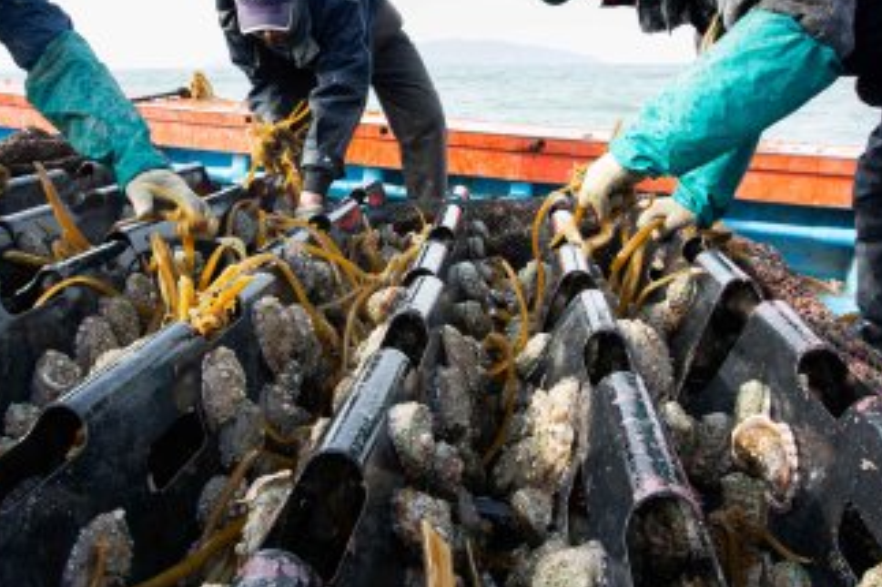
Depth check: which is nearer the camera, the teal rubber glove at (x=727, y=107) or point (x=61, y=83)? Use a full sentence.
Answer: Between the teal rubber glove at (x=727, y=107) and point (x=61, y=83), the one that comes first in depth is the teal rubber glove at (x=727, y=107).
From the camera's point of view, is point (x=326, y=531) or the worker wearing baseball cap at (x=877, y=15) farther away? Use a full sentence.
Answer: In terms of distance to the camera, between the worker wearing baseball cap at (x=877, y=15) and point (x=326, y=531) the larger belongs to the worker wearing baseball cap at (x=877, y=15).
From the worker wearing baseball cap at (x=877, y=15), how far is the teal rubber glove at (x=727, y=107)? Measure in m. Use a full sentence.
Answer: The estimated distance from the teal rubber glove at (x=727, y=107) to the worker wearing baseball cap at (x=877, y=15) is 0.43 metres.
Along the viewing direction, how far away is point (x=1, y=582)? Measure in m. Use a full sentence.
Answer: From the look of it, point (x=1, y=582) is 0.80 metres from the camera.
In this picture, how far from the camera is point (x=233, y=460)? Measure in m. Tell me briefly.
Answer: The distance from the camera to point (x=233, y=460) is 1.07 metres.
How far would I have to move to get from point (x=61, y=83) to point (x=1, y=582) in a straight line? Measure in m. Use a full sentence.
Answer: Point (x=1, y=582) lies at a distance from point (x=61, y=83) of about 1.39 metres.
